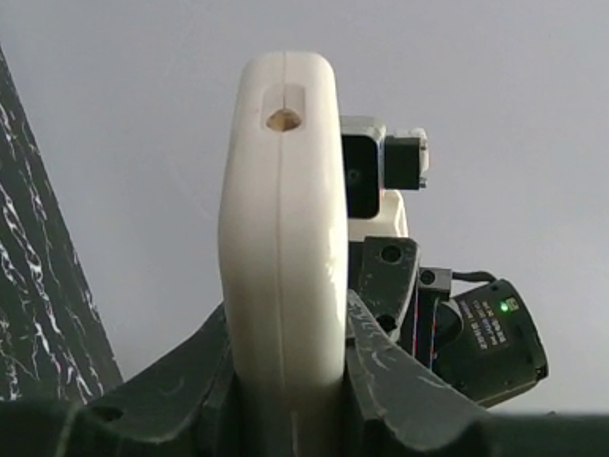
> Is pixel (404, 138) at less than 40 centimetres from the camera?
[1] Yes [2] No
[1] Yes
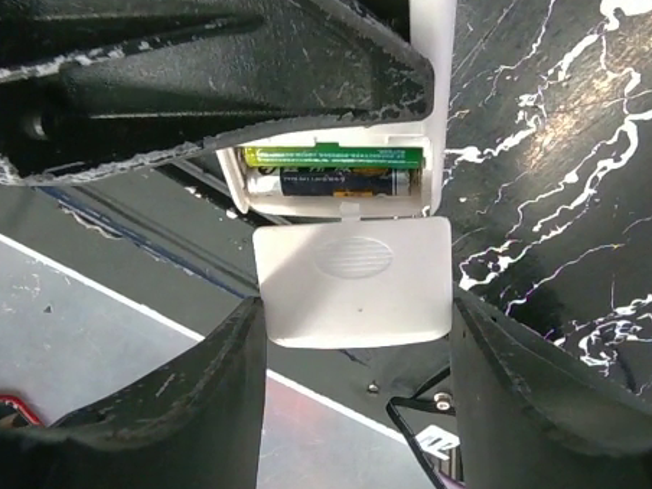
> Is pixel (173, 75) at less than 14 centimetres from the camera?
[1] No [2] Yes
[2] Yes
